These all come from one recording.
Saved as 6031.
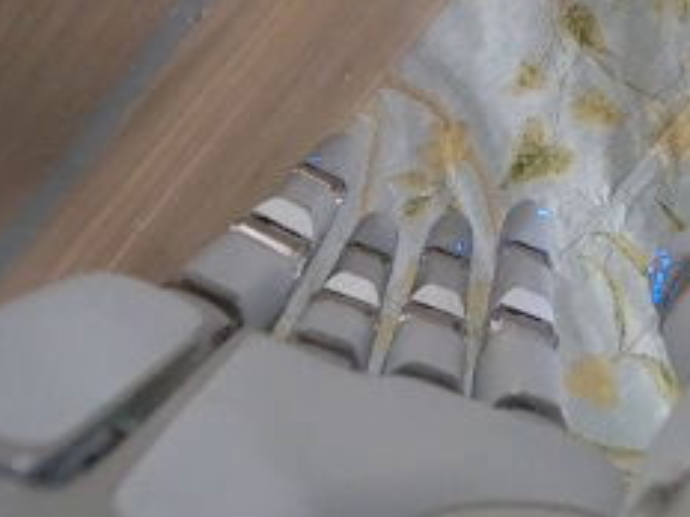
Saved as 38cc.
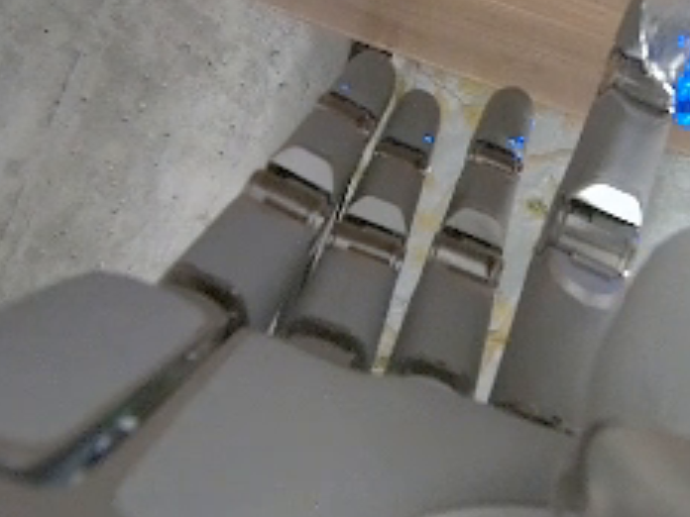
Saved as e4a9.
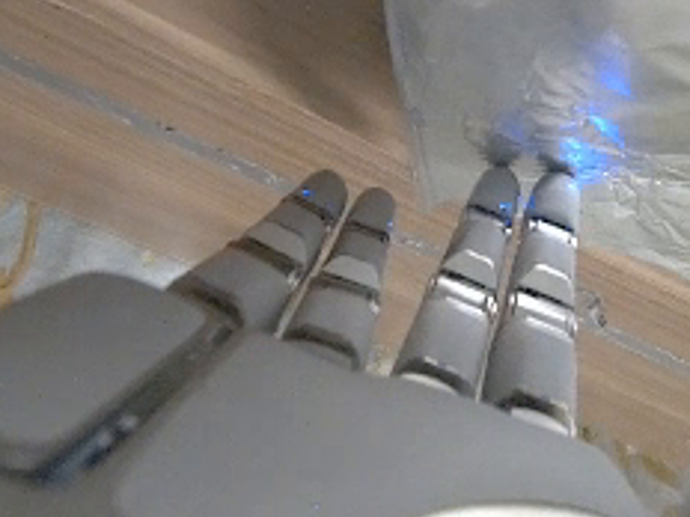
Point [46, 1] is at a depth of 22.4 centimeters.
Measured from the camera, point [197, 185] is 34.0 centimeters away.
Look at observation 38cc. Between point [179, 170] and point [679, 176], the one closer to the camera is point [679, 176].
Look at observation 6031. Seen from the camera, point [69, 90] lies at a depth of 23.5 centimeters.
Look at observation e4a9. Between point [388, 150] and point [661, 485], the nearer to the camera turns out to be point [388, 150].
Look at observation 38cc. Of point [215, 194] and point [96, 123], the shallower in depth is point [96, 123].
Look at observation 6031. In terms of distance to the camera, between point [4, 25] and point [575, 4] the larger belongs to point [575, 4].
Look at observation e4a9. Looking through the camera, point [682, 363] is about 30.8 centimeters away.
